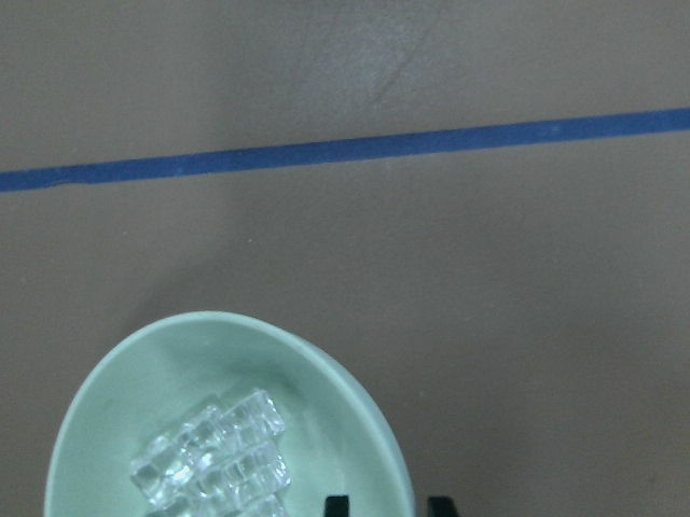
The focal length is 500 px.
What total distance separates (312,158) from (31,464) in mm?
202

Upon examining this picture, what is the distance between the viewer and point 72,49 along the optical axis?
0.26 metres

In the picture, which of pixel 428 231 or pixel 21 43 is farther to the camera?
pixel 21 43

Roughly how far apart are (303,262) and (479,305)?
0.09 m

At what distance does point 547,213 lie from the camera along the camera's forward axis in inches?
9.18

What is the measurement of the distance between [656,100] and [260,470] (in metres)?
0.24

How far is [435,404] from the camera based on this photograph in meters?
0.23

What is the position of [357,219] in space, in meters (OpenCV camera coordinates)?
(0.005, -0.018, 0.241)

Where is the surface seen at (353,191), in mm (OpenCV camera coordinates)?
(3, -32, 242)

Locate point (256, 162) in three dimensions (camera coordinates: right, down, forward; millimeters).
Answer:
(-45, -47, 246)

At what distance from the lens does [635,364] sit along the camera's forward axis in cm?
22.6

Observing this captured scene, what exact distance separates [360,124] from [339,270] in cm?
7.2

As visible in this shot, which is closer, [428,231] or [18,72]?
[428,231]

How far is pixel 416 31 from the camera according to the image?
0.24 m

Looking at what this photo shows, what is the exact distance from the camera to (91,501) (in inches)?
7.94

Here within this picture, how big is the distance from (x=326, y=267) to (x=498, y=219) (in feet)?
0.28

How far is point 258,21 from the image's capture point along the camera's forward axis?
254 mm

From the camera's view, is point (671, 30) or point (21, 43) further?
point (21, 43)

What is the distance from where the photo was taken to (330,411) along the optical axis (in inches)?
8.18

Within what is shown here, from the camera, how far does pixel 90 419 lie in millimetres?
199

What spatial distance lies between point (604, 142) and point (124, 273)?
0.782 feet
